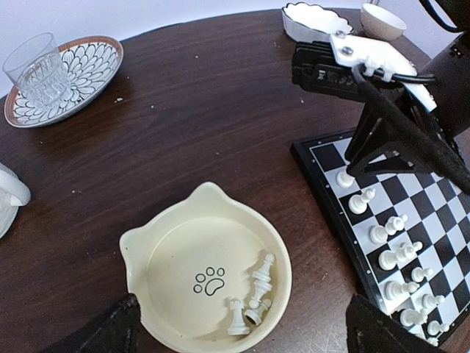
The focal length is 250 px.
Right now, the board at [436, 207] is 28.3 cm from the gripper tips.
The gap from the gripper tips to the white pawn at [358, 202] is around 17.7 cm.
To bring the tool in line with the cream cat-ear bowl at [192, 260], nudge it left.
